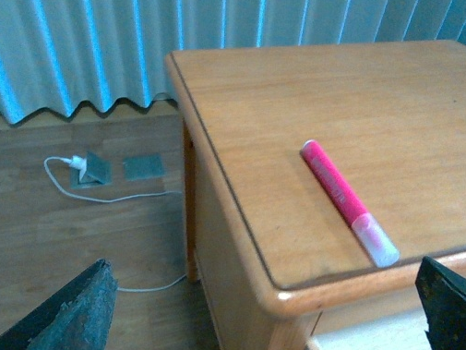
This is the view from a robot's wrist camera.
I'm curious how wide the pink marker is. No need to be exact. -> 18 millimeters
